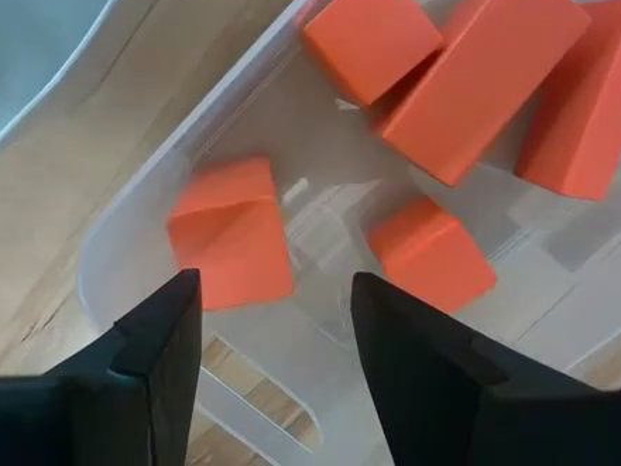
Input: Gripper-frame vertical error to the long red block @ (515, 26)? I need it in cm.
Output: The gripper's vertical error to the long red block @ (515, 26), expressed in its own frame, is 6.2 cm up.
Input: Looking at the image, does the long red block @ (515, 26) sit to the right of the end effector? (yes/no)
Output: Yes
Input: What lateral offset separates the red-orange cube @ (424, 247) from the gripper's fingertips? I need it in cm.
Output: Something like 4.8 cm right.
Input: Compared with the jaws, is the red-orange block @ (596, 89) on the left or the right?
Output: right
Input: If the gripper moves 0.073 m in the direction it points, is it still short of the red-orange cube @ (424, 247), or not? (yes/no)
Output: No
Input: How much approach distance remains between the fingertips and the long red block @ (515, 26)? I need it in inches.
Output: About 1.9 in along the axis.
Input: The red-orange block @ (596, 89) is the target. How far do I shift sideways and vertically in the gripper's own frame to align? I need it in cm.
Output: Move the gripper 9.7 cm right and 4.4 cm up.
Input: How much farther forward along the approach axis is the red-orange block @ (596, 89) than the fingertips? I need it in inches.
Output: Something like 1.9 in.
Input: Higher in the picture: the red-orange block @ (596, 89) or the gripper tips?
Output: The red-orange block @ (596, 89) is higher in the picture.
